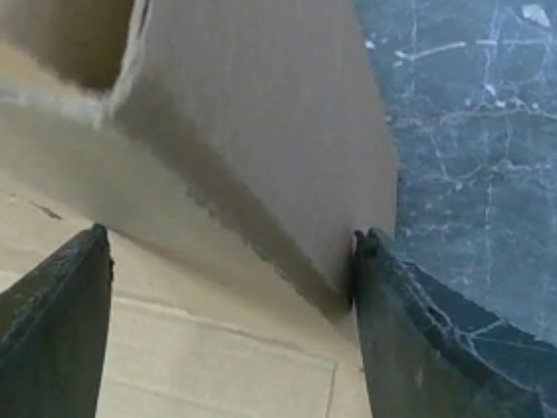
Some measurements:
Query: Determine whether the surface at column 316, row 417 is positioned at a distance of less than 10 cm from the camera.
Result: No.
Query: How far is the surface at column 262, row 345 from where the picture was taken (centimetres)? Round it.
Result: 24 cm.
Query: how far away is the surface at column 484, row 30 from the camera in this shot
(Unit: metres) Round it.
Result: 0.24 m.
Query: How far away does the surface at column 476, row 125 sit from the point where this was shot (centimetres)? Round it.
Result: 23 cm.
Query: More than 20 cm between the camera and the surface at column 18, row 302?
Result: No.
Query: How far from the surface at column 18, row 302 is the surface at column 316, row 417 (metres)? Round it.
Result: 0.14 m.
